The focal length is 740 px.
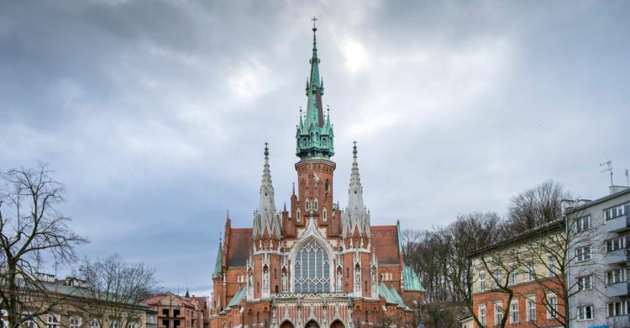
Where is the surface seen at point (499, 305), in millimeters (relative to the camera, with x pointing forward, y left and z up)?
(60906, -15208, -11675)

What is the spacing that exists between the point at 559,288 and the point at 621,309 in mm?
4518

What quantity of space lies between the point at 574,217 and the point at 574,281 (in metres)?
6.04

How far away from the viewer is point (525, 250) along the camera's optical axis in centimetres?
5566

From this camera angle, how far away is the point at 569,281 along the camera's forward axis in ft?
175

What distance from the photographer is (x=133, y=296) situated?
78875mm

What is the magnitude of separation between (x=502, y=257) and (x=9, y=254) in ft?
110

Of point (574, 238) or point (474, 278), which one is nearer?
point (574, 238)

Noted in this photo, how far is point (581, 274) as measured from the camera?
52062mm

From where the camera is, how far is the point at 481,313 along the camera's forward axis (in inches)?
2547

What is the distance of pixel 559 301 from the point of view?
53344 millimetres

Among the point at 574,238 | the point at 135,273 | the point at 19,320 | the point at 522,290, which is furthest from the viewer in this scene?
the point at 135,273

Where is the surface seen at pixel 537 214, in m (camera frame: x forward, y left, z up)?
(69.81, -21.01, -4.73)

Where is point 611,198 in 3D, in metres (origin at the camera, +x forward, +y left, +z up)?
(49.62, -19.96, -2.29)

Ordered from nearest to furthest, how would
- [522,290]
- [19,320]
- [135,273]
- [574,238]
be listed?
[19,320] < [574,238] < [522,290] < [135,273]

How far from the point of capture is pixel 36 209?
3177 centimetres

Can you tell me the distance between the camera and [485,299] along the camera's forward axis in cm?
6347

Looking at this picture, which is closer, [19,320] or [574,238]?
[19,320]

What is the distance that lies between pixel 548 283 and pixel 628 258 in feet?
26.9

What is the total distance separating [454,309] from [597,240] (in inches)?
1247

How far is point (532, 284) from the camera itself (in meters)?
56.1

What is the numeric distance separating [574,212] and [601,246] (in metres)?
2.99
